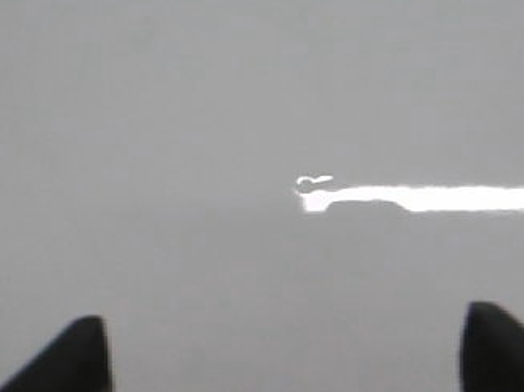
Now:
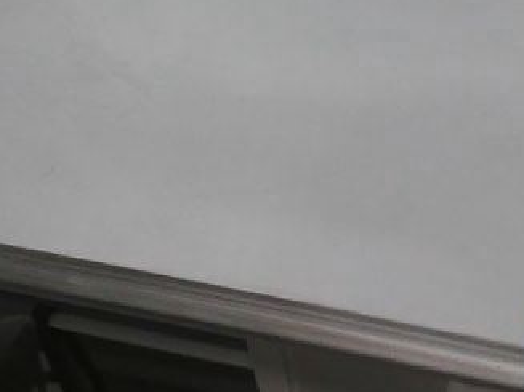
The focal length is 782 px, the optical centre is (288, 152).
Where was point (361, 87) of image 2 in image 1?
[147, 248]
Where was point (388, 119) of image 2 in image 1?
[174, 274]
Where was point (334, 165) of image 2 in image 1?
[129, 325]
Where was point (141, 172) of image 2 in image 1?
out of view
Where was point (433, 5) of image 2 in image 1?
[201, 171]
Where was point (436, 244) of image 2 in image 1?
[229, 387]
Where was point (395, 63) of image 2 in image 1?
[174, 223]
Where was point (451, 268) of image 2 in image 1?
out of view
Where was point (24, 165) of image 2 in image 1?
out of view
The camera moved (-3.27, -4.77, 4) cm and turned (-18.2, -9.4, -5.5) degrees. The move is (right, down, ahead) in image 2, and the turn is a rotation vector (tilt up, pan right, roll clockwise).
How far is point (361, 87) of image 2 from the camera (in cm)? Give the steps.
Match in image 1: (147, 248)
Lens distortion: small
Corrected for the turn = (147, 248) rotated by (18.2, 9.4, 5.5) degrees = (280, -10)
Shift in y = -10 - 87 = -97 px
Pixels from centre = -10 - 152 = -162 px
Depth = (focal length · move down - pixels from centre · move ahead) / shift = (782 · (-4.77) - (-162) · 4) / (-97) = (-3730.14 - (-648)) / (-97) = -3082.14 / (-97) = 31.8 cm
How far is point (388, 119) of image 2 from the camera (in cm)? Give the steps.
Match in image 1: (174, 274)
Lens distortion: small
Corrected for the turn = (174, 274) rotated by (18.2, 9.4, 5.5) degrees = (305, 18)
Shift in y = 18 - 119 = -101 px
Pixels from centre = 18 - 152 = -134 px
Depth = (focal length · move down - pixels from centre · move ahead) / shift = (782 · (-4.77) - (-134) · 4) / (-101) = (-3730.14 - (-536)) / (-101) = -3194.14 / (-101) = 31.6 cm
